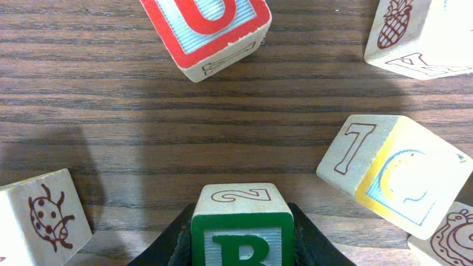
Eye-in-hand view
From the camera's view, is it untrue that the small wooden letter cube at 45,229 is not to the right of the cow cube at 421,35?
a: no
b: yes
a: no
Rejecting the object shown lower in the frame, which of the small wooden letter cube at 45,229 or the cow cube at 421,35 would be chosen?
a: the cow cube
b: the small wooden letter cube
a: the cow cube
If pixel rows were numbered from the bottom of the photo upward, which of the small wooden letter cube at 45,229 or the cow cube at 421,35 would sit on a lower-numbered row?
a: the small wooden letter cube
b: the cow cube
a: the small wooden letter cube
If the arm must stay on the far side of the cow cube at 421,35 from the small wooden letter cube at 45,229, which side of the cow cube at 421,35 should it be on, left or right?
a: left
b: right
b: right
